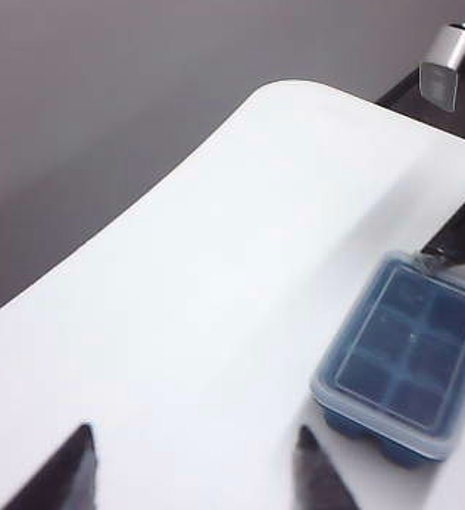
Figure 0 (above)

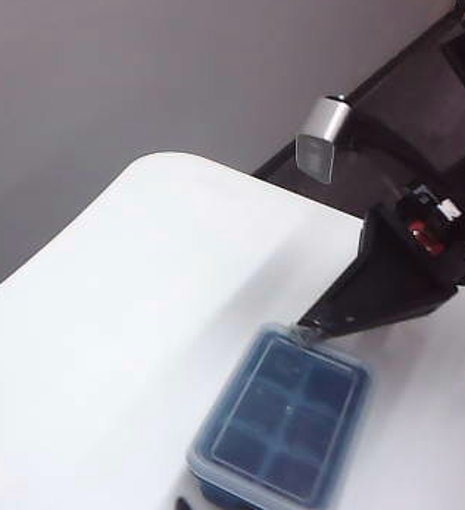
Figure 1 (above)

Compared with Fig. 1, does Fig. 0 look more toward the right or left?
left
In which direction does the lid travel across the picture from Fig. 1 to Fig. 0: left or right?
right
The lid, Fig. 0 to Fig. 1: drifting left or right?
left
